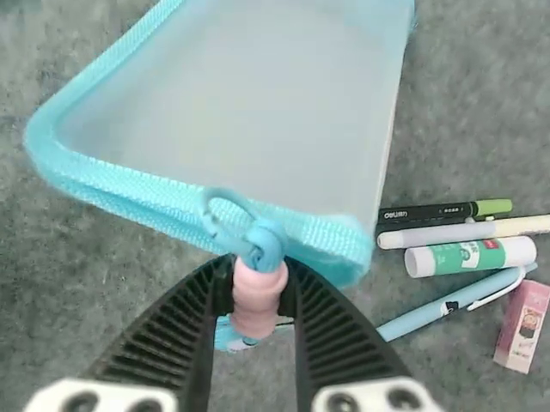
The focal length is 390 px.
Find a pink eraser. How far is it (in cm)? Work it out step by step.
Position in the image: (522, 324)
Edge pixels: (509, 368), (535, 282)
Apparent size = √((535 − 509)² + (368 − 282)²) = 90 px
True size ≈ 6.0 cm
Distance from the camera = focal length × true size / apparent size = 390 × 6.0 / 90 = 26.0 cm
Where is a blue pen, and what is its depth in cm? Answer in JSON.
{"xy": [451, 300], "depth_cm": 26.2}
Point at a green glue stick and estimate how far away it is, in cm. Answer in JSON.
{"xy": [467, 256], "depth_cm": 25.6}
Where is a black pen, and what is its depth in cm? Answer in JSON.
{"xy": [442, 210], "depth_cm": 26.4}
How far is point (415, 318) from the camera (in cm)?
25.8
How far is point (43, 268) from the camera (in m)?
0.245
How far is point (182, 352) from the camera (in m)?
0.090
